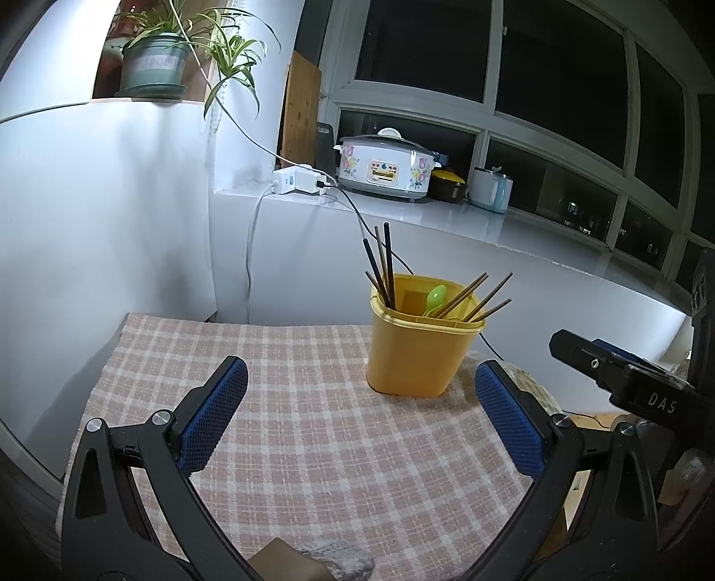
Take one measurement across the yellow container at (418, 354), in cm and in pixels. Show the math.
Physical span ~ 12.1 cm
Edge pixels: (372, 332), (471, 341)
Span in pixels = sqrt((471 - 372)**2 + (341 - 332)**2) = 99 px
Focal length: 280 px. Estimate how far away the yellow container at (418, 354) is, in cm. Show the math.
Distance = focal length * physical span / span in pixels = 280 * 12.1 / 99 = 34.2 cm
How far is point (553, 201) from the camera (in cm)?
106.1
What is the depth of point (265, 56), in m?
0.505
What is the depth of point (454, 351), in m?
0.311
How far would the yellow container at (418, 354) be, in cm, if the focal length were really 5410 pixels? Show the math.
Distance = focal length * physical span / span in pixels = 5410 * 12.1 / 99 = 661.2 cm
